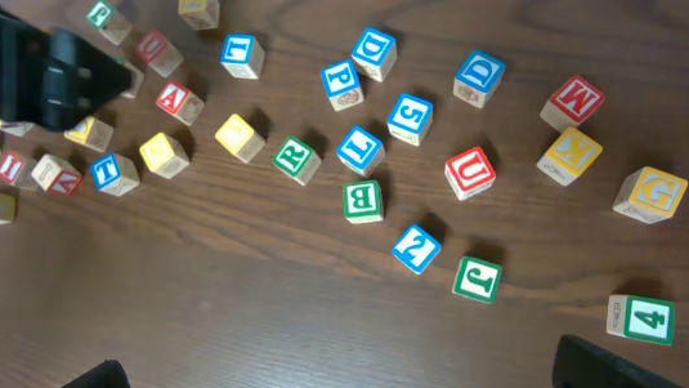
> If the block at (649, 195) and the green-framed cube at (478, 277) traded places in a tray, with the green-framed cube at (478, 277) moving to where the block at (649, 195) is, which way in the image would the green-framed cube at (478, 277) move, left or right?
right
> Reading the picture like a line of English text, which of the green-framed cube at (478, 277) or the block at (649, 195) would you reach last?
the block
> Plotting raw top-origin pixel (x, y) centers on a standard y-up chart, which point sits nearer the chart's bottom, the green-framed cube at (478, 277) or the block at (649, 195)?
the block
